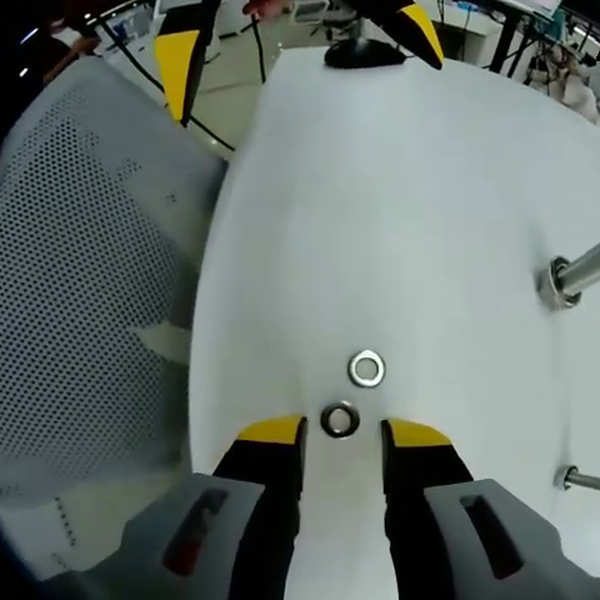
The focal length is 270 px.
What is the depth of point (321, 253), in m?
0.15
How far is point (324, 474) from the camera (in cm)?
11.3
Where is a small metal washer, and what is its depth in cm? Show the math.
Pixel: (366, 355)
Endpoints: (348, 368), (384, 368)
Size in pixels = 384 - 348 = 36 px
True size ≈ 1.8 cm
Distance = focal length * true size / size in pixels = 270 * 1.8 / 36 = 13.5 cm
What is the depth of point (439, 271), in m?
0.14
